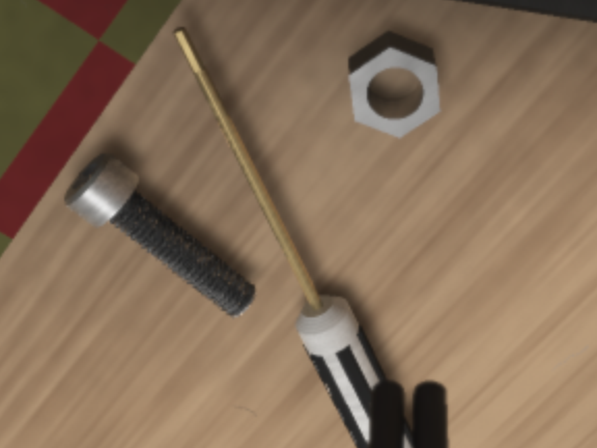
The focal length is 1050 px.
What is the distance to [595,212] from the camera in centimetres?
25.7

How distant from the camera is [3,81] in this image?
24.4 centimetres

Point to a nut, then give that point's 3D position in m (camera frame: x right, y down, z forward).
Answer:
(407, 106), at (0.025, -0.027, 0.238)

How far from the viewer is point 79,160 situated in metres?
0.25

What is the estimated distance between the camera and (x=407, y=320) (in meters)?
0.28

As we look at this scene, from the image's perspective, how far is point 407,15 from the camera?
232 millimetres

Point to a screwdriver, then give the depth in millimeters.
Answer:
(320,314), 262 millimeters
